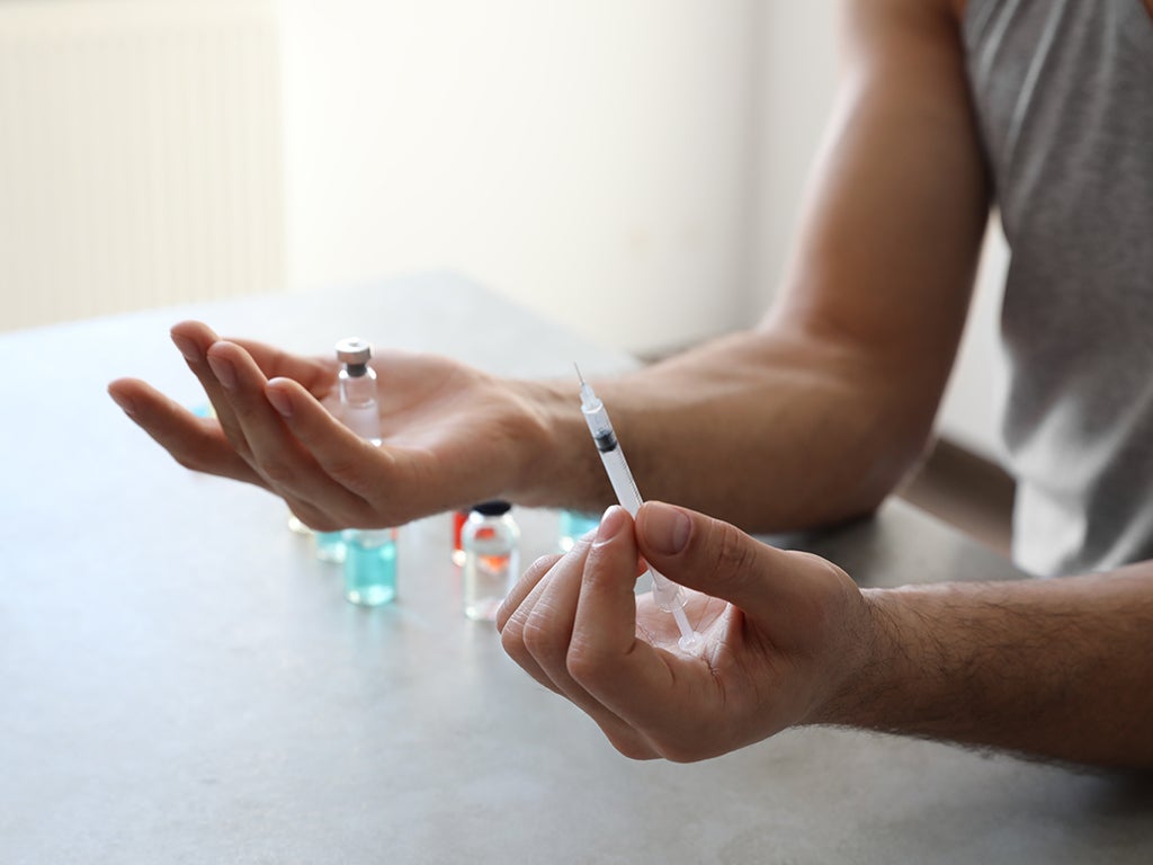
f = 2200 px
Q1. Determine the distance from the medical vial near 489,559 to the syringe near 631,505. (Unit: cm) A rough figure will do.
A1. 19 cm.

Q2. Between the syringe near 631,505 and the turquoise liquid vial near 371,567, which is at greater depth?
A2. The turquoise liquid vial.

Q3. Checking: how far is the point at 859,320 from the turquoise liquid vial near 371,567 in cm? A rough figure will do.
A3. 26 cm.

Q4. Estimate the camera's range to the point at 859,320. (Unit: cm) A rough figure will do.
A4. 101 cm.

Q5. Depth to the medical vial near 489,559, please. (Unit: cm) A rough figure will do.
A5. 92 cm.

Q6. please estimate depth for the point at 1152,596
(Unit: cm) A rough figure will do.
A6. 82 cm.

